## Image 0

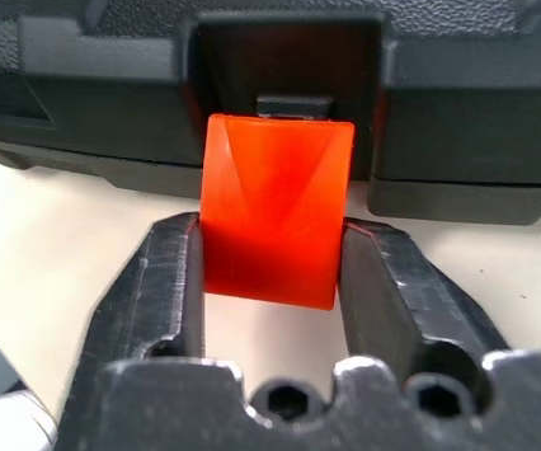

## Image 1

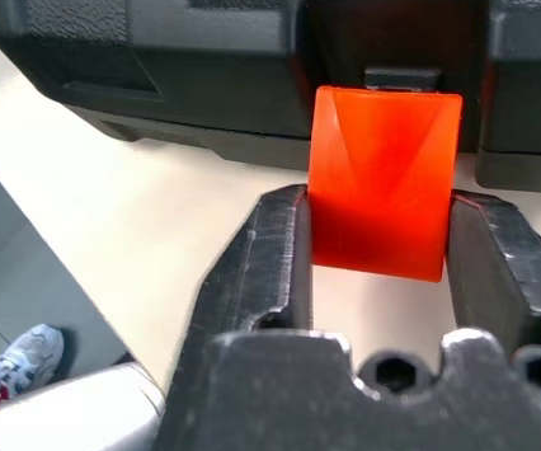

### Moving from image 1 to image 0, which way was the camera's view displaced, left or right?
Right

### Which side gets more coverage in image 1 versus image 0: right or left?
Left

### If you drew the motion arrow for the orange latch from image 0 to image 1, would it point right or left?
Right

